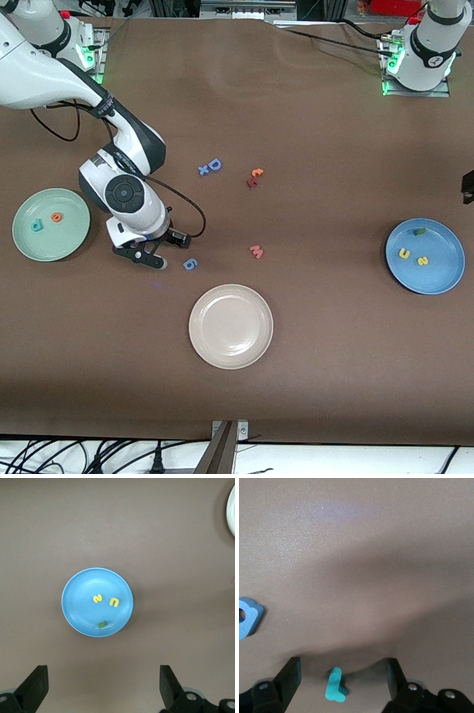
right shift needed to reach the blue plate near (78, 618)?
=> Nope.
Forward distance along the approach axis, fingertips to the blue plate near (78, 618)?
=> 0.383 metres.
